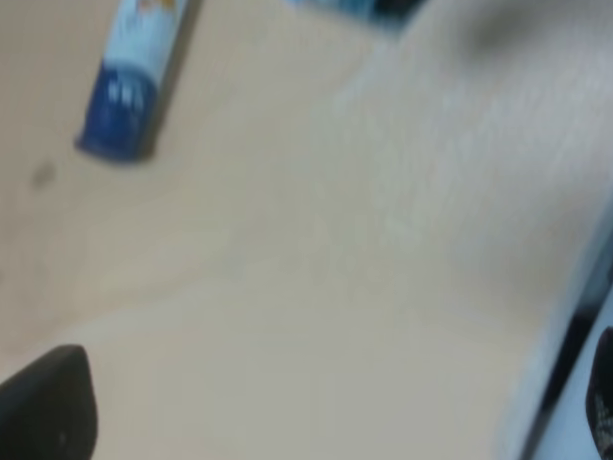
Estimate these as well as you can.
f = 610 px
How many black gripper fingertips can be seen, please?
Two
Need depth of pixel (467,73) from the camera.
20.0 inches
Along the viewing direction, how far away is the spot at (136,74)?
19.3 inches
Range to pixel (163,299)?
19.1 inches
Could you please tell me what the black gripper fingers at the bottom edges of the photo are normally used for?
Grasping and holding objects
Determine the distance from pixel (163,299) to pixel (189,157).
4.8 inches
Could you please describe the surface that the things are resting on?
A pale, light-wood-like surface
